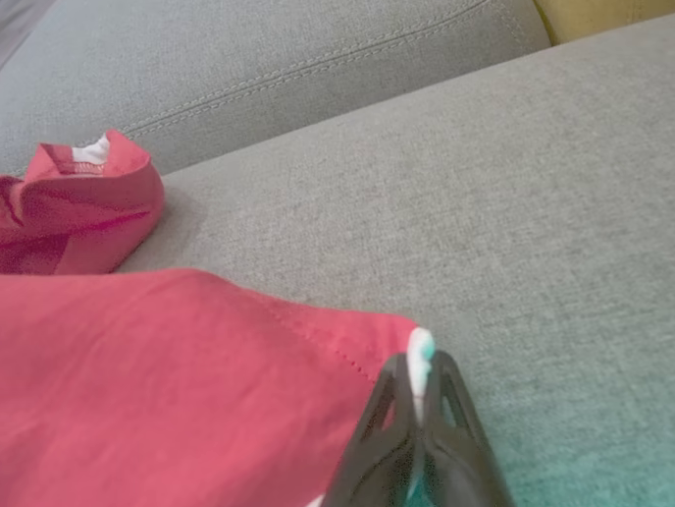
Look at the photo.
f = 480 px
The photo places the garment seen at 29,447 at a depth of 11 cm.
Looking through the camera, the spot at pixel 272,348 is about 11 cm away.
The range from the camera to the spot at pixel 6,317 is 12 cm.
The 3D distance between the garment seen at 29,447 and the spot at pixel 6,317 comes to 3 cm.
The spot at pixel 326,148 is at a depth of 22 cm.
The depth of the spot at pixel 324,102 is 39 cm.
